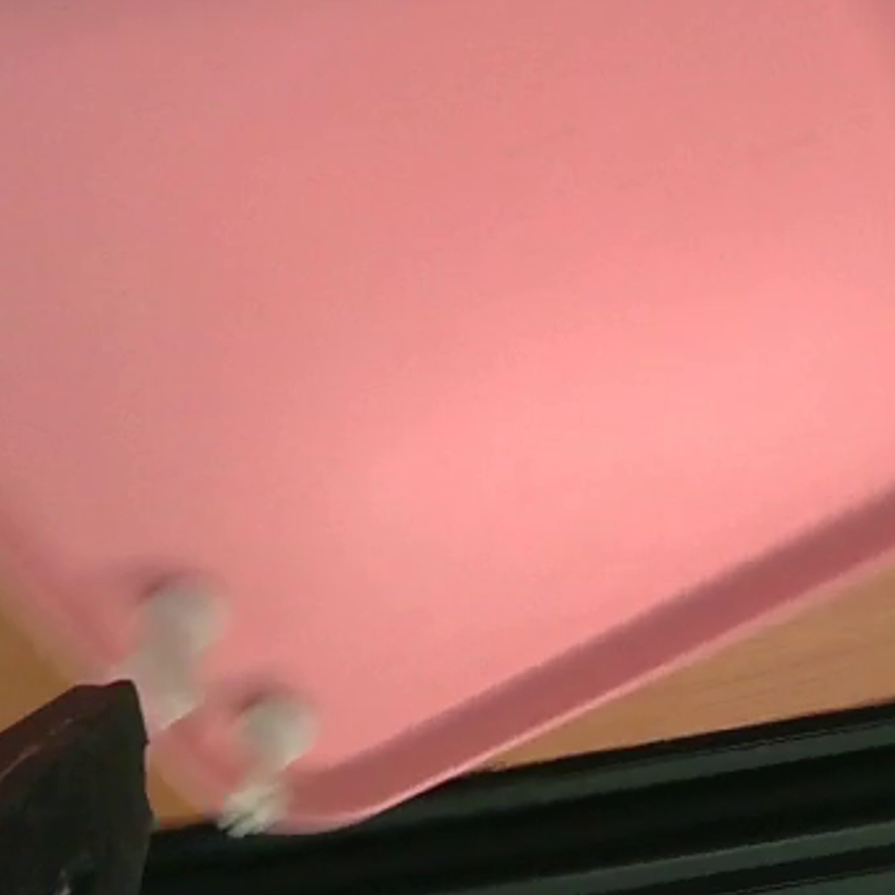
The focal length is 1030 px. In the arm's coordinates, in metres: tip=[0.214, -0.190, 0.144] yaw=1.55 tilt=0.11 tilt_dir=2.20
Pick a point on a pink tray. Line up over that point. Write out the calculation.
Pink tray: at (429, 195)
Spot straight below the gripper: (479, 323)
Gap right in the image ~ -0.010 m
Gap up in the image ~ 0.027 m
Image right, in the arm's axes = (cos(yaw), sin(yaw)) = (cos(1.55), sin(1.55)) = (0.021, 1.000)
Image up, in the arm's axes = (-sin(yaw), cos(yaw)) = (-1.000, 0.021)
Move = gap right * image right + gap up * image up = -0.010 * (0.021, 1.000) + 0.027 * (-1.000, 0.021) = (-0.027, -0.009) m
Goal = tip + move = (0.214, -0.190) + (-0.027, -0.009) = (0.187, -0.199) m
Distance to move = sqrt((-0.027)**2 + (-0.009)**2) = 0.028 m
Lined up to begin with (within 0.02 m)? 0.028 >= 0.02, so no
